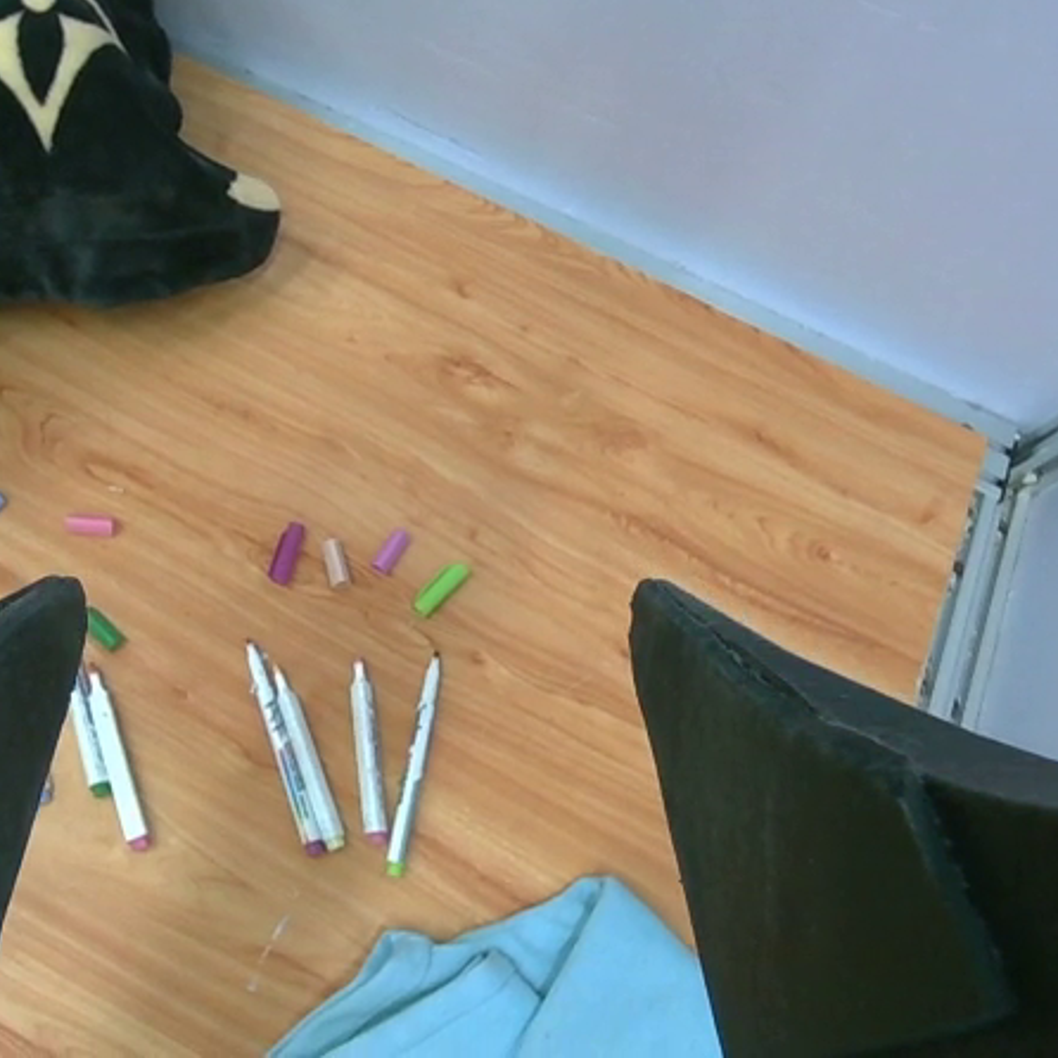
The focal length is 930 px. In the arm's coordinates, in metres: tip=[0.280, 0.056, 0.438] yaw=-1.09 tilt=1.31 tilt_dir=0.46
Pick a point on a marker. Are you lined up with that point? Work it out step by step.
Marker: pixel (404, 826)
Going straight down, the gripper lands at: (309, 831)
Gap right in the image ≈ 0.055 m
Gap up in the image ≈ 0.003 m
Image right, in the arm's axes = (cos(yaw), sin(yaw)) = (cos(-1.09), sin(-1.09)) = (0.462, -0.887)
Image up, in the arm's axes = (-sin(yaw), cos(yaw)) = (0.887, 0.462)
Move = gap right × image right + gap up × image up = 0.055 × (0.462, -0.887) + 0.003 × (0.887, 0.462) = (0.028, -0.047) m
Goal = tip + move = (0.280, 0.056) + (0.028, -0.047) = (0.308, 0.009) m
Distance to move = √(0.028² + (-0.047)²) = 0.055 m
Lined up (within 0.02 m)? 0.055 ≥ 0.02, so no
